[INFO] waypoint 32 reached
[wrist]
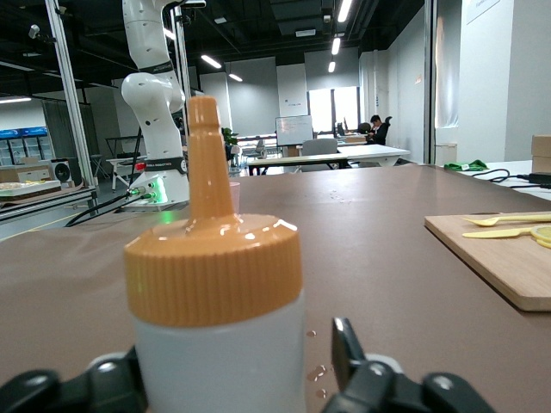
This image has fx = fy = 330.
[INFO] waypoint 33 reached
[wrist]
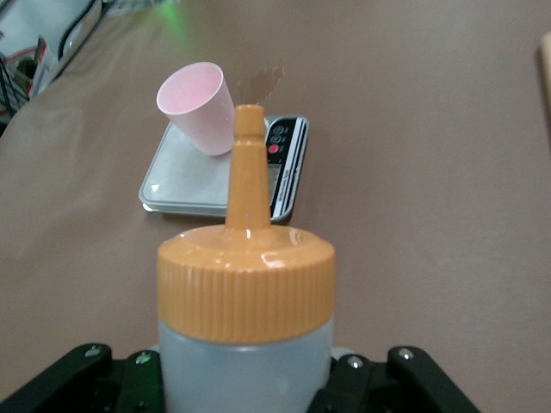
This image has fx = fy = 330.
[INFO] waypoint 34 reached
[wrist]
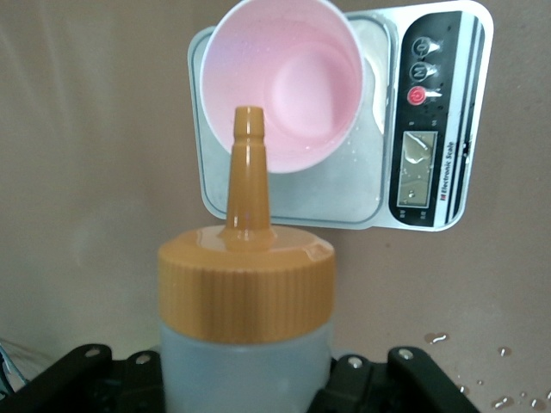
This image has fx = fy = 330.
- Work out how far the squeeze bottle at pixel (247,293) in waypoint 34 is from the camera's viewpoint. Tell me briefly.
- 8.1 centimetres, roughly.
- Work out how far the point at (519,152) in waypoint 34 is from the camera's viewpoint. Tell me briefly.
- Estimated at 23.0 centimetres.
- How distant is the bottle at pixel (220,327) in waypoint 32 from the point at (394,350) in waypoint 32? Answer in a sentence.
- It's about 24.5 centimetres.
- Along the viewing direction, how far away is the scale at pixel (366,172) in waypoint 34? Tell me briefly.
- Roughly 23.1 centimetres from the viewpoint.
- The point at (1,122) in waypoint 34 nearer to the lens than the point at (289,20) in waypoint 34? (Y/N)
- N.
